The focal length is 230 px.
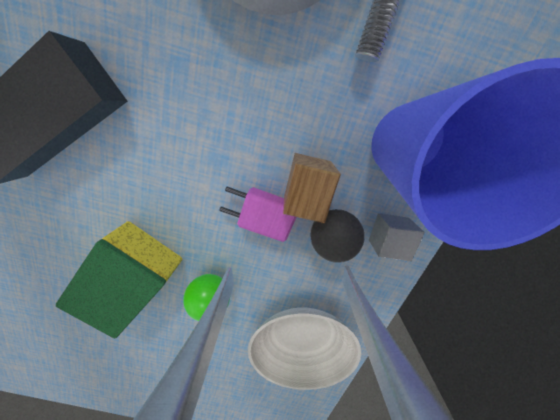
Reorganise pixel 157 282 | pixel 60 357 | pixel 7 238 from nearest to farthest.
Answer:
pixel 157 282, pixel 7 238, pixel 60 357

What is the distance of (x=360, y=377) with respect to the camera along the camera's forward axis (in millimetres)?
1716

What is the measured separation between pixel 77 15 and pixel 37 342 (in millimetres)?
370

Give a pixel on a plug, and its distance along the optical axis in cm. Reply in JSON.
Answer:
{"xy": [262, 213], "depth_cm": 18.6}

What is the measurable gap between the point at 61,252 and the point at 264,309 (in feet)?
0.707

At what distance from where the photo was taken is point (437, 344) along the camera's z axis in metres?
0.583

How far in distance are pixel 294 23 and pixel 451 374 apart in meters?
0.726

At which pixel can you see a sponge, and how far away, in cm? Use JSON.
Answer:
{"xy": [118, 279], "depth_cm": 19.5}

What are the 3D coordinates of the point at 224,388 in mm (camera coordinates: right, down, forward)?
(-75, 242, 314)

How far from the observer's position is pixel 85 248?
232 mm

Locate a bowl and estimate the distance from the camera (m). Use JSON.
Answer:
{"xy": [304, 349], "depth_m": 0.271}

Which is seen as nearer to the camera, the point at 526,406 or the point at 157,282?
the point at 157,282

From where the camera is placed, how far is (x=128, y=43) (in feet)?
0.530

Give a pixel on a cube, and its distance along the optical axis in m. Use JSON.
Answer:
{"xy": [395, 237], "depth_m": 0.181}

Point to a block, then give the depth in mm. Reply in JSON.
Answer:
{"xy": [311, 187], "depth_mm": 151}

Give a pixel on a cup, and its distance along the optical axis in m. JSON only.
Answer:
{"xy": [479, 157], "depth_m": 0.144}

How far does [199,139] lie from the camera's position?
7.29 inches

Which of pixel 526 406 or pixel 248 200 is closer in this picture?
pixel 248 200

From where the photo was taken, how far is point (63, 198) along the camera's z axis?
211 millimetres

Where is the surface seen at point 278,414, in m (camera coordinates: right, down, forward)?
(-0.002, 0.292, 0.332)

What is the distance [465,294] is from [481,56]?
0.576 m

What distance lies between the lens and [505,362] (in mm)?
432

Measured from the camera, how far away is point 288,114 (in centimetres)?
17.5
